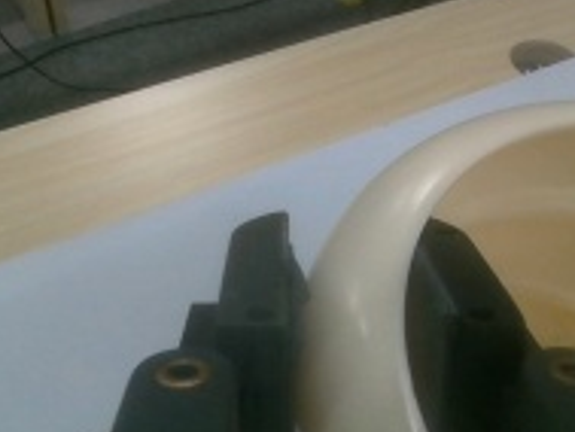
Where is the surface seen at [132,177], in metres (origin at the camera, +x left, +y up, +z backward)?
(0.079, 0.019, -0.334)

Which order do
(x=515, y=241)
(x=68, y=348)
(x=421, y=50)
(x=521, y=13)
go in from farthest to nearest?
(x=521, y=13) → (x=421, y=50) → (x=68, y=348) → (x=515, y=241)

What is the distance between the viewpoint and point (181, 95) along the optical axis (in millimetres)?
378

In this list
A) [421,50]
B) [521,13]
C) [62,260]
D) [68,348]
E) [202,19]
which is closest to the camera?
[68,348]

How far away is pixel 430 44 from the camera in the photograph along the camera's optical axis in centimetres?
43.3

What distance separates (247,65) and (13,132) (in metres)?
0.140

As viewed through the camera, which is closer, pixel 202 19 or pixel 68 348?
pixel 68 348

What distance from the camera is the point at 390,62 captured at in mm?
416

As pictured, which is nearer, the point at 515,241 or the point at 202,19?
the point at 515,241

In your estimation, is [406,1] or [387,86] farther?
[406,1]

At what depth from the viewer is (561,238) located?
0.448 ft

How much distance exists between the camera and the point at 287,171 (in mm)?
316

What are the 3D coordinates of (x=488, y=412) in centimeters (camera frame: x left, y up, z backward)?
(-2.3, -2.3, -7.6)

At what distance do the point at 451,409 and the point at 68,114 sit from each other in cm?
32.5

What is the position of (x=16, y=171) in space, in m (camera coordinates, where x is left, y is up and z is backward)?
(0.136, 0.022, -0.329)

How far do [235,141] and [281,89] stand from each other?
0.053 metres

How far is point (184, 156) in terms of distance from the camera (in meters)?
0.348

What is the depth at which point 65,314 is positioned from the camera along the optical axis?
0.255 meters

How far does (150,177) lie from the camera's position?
1.099 feet

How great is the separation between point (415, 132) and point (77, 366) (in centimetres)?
20.0

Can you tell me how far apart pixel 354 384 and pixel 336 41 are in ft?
1.242

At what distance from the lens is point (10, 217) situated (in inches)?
12.23

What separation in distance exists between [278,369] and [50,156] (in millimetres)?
294
